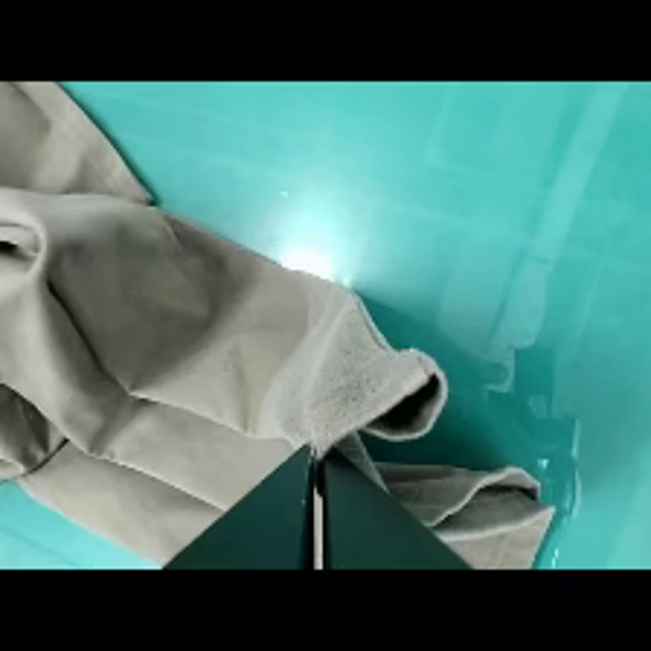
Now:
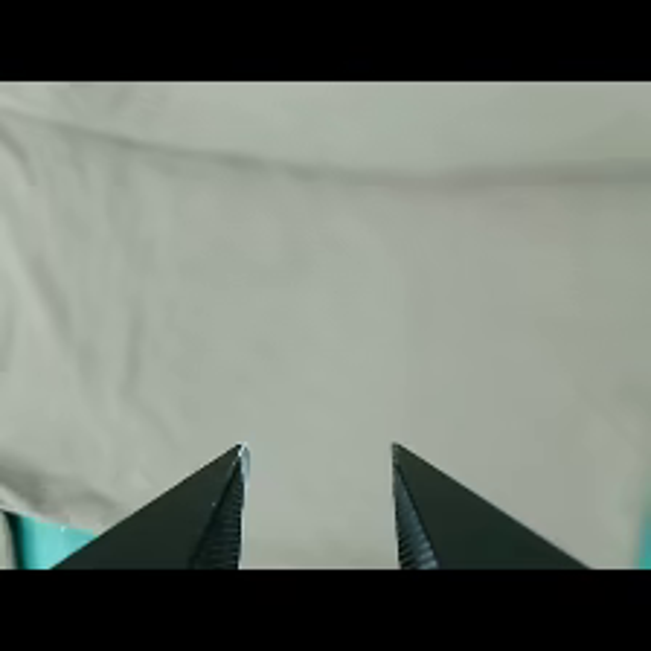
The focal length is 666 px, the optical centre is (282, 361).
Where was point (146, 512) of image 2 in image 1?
on the gripper
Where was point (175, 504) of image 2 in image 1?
on the gripper
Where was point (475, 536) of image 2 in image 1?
on the gripper
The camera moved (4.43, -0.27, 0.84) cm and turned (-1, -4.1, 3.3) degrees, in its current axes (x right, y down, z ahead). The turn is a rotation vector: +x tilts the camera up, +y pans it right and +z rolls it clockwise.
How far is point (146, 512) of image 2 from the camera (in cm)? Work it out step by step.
Match in image 1: it moves with the camera, so can't triangulate
Depth by eye ~ 12.6 cm
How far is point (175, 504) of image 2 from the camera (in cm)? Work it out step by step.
Match in image 1: it moves with the camera, so can't triangulate
Depth by eye ~ 13.0 cm
